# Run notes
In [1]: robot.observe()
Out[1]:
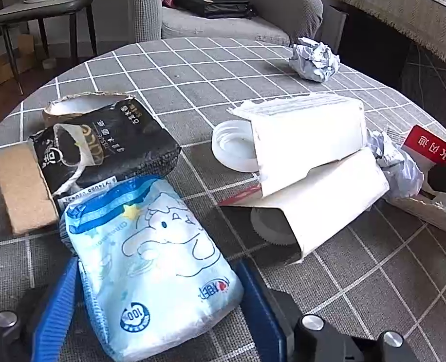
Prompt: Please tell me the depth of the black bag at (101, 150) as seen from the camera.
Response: 14.0 cm.

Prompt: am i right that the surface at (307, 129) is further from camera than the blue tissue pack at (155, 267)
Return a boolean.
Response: True

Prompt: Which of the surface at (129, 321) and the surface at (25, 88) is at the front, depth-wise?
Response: The surface at (129, 321).

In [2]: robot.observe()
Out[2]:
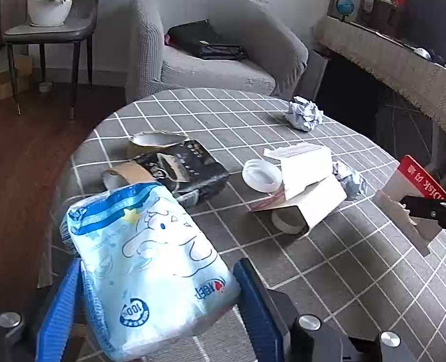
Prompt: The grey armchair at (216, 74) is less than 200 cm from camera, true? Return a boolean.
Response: True

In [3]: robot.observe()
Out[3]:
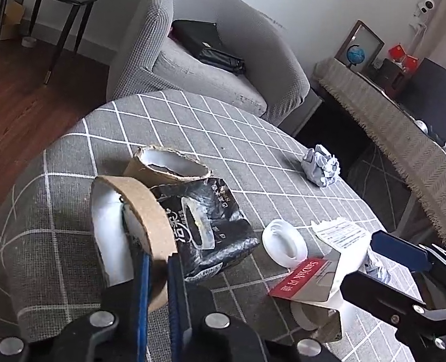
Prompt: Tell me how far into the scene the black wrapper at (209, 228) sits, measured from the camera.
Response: 16.4 cm.

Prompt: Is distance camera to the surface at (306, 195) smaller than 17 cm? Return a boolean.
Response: False

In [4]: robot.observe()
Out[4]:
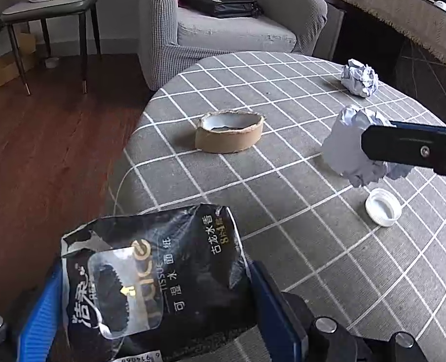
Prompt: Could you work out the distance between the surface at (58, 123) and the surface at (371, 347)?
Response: 121.4 cm.

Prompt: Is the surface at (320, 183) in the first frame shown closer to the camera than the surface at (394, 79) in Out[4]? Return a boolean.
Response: True

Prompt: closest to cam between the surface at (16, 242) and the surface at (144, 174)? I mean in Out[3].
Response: The surface at (16, 242).

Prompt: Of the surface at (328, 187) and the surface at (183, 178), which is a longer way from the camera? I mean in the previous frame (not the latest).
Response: The surface at (328, 187).

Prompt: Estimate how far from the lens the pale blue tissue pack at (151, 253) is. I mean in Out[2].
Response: 10.8 cm.

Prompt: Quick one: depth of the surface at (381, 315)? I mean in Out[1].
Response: 12.3 cm.

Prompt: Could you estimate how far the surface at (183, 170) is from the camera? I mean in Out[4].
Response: 21.0 cm.

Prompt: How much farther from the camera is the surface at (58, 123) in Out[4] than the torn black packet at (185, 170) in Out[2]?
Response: 79.4 cm.

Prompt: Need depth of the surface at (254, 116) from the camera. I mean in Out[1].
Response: 11.6 cm.

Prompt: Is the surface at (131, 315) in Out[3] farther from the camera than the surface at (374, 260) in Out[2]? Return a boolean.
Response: False

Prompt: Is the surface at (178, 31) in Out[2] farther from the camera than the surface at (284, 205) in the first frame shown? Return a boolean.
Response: True

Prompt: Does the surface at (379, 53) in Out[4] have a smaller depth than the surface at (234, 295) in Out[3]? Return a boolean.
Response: False

